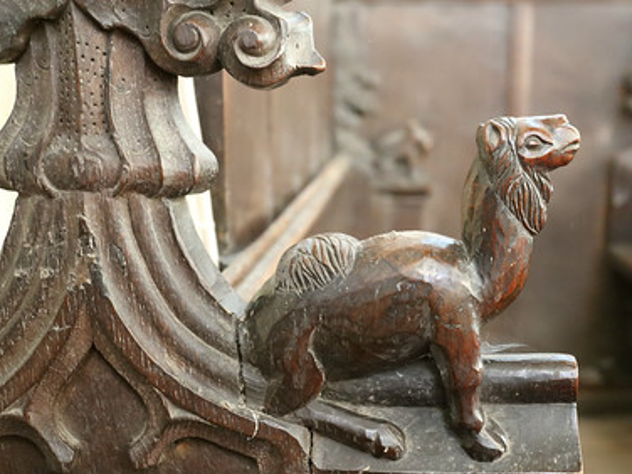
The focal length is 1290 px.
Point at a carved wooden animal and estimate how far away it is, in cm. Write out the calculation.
Position in the image: (409, 294)
Endpoints: (278, 416), (577, 143)
Size in pixels = √((577 - 278)² + (416 - 143)²) = 405 px
Real size ≈ 23.5 cm
Distance = focal length · real size / size in pixels = 1290 · 23.5 / 405 = 74.9 cm
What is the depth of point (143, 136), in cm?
75.2
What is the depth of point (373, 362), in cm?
76.0
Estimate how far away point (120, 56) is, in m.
0.742
